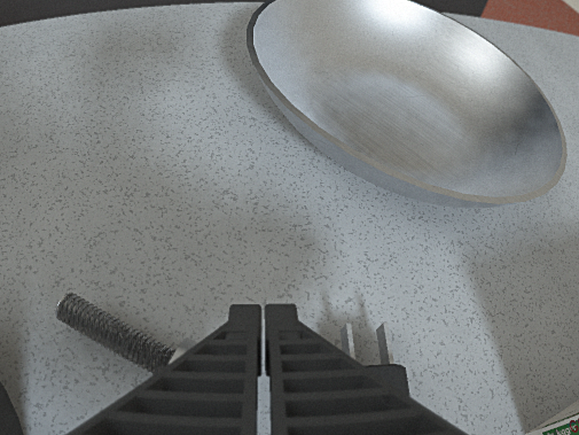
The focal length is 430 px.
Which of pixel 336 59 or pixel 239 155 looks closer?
pixel 239 155

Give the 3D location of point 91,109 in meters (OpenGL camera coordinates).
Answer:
(-0.092, 0.050, -0.178)

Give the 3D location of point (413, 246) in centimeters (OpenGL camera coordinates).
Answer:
(5.0, -1.2, -16.8)

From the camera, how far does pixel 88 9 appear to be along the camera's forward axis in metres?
0.446

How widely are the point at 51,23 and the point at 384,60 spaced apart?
208mm

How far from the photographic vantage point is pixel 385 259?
162 millimetres

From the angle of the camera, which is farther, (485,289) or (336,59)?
(336,59)

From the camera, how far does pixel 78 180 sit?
15.4 centimetres

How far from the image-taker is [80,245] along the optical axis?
0.138 metres

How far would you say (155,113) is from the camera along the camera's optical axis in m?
0.184

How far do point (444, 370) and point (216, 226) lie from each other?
0.098 meters

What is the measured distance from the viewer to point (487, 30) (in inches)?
13.22

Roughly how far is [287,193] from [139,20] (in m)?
0.156

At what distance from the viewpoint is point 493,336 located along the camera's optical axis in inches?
5.91

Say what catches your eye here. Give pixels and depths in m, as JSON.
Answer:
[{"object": "bowl", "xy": [407, 96], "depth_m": 0.226}, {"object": "bolt", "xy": [117, 334], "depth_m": 0.110}]

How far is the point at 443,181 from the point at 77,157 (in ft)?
0.531

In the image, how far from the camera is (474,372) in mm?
140
